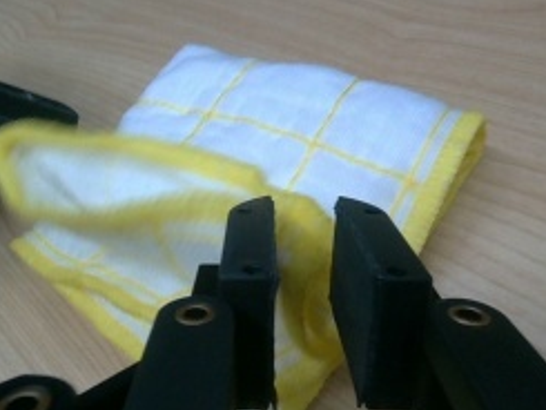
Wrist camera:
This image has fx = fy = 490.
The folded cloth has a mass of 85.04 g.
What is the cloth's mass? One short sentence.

The cloth has a mass of 85.04 g.

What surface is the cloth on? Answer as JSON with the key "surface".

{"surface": "light brown wood-grain surface"}

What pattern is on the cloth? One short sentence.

The cloth has a grid of thin lines forming large squares.

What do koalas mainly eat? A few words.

Mostly eucalyptus leaves

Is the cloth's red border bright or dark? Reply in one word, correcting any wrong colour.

Yellow

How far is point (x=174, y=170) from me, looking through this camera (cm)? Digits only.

13.6

